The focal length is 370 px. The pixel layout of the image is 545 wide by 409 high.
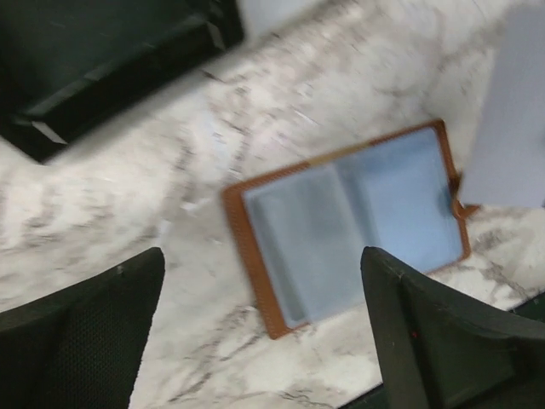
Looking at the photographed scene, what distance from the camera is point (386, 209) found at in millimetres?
247

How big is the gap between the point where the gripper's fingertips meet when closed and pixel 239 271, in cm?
9.1

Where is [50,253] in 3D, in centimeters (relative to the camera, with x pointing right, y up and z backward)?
(-12.5, -2.8, -21.0)

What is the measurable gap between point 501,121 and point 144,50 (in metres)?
0.15

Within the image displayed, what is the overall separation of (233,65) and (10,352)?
0.19m

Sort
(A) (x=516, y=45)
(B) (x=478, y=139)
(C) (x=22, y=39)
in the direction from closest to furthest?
(A) (x=516, y=45)
(B) (x=478, y=139)
(C) (x=22, y=39)

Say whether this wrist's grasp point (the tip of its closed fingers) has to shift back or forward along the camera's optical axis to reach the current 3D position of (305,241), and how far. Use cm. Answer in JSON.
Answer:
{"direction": "forward", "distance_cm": 9.2}

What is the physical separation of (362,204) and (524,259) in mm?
151

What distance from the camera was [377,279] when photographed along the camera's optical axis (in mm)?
127

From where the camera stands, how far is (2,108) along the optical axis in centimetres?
15.1

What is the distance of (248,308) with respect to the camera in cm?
24.0

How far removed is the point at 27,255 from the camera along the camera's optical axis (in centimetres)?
20.8

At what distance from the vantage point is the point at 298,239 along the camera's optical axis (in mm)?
240

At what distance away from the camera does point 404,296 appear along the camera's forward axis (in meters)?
0.10

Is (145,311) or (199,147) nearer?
(145,311)

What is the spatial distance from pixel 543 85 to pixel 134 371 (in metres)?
0.17

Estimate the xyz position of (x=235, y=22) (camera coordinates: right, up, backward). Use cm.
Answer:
(-1.8, 8.7, -17.7)

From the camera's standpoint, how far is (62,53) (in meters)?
0.20

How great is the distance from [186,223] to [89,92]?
0.09 m

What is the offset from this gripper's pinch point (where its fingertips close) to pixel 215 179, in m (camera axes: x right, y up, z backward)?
(-0.031, 0.035, -0.076)

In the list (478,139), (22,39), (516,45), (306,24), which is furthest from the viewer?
(306,24)

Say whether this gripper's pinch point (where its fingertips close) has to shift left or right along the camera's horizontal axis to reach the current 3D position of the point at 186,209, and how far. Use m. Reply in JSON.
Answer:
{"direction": "left", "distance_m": 0.047}

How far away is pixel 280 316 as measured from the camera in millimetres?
242

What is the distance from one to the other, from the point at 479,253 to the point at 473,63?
0.14 metres

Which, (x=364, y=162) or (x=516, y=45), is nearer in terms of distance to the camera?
(x=516, y=45)

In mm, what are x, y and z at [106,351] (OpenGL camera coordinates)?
(-45, -39, -99)
